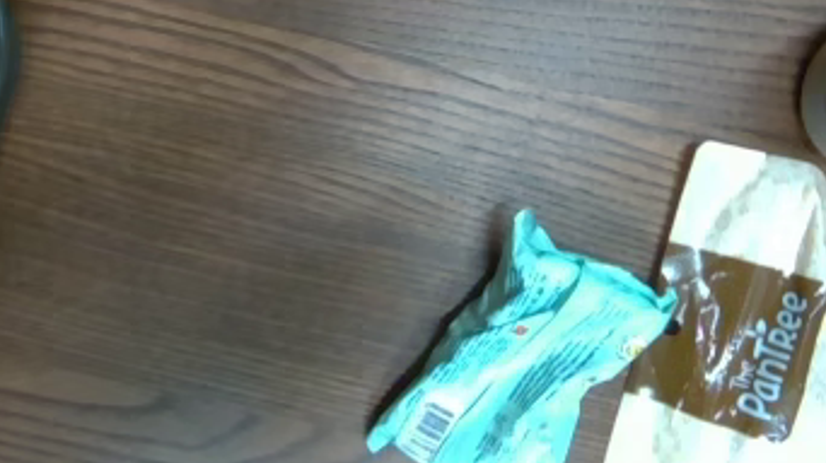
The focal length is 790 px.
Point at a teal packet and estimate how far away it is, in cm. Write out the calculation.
Position in the image: (563, 319)
Edge pixels: (449, 325), (577, 406)
Apparent size = √((577 - 449)² + (406 - 325)²) = 151 px
Actual size ≈ 6.1 cm
Depth = focal length × actual size / apparent size = 790 × 6.1 / 151 = 31.9 cm
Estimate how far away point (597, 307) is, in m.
0.30
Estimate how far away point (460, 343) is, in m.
0.32
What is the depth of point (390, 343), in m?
0.34
